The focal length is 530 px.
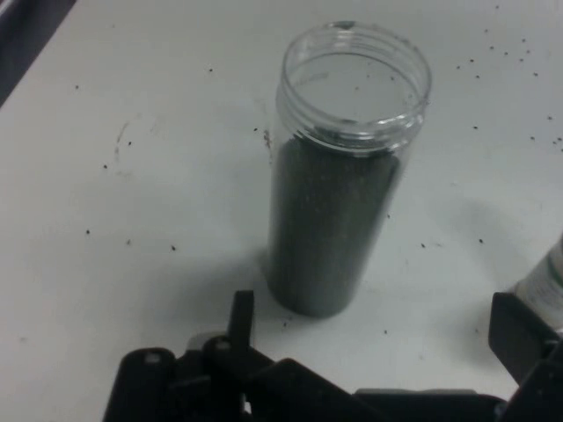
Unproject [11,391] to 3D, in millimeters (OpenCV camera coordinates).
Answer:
(-155, 104, 308)

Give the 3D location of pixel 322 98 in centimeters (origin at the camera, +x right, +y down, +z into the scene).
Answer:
(1.7, -4.6, 21.8)

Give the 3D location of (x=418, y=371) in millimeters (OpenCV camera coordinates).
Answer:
(84, 98, 328)

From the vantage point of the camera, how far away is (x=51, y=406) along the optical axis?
0.999 ft

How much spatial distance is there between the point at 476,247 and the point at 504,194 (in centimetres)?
5.8

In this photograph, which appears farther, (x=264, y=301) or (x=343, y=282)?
(x=264, y=301)

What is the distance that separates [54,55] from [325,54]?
0.333 meters

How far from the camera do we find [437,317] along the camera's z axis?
0.349m

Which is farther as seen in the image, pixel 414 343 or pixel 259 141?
pixel 259 141

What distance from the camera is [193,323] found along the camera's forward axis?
0.337m

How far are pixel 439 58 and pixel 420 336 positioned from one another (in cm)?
27.8

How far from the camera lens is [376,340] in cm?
33.7

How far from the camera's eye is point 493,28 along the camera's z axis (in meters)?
0.527

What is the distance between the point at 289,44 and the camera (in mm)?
498

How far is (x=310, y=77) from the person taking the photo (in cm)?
22.1

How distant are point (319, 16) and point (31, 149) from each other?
11.53 inches

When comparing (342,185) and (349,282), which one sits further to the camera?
(349,282)

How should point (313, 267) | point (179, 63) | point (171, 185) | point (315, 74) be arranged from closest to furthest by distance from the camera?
1. point (315, 74)
2. point (313, 267)
3. point (171, 185)
4. point (179, 63)

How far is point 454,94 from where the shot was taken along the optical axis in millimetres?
471

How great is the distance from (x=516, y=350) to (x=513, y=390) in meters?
0.200

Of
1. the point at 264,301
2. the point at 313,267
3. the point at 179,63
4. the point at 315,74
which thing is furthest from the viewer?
the point at 179,63

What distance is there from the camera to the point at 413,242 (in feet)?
1.251

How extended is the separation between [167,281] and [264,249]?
69 millimetres
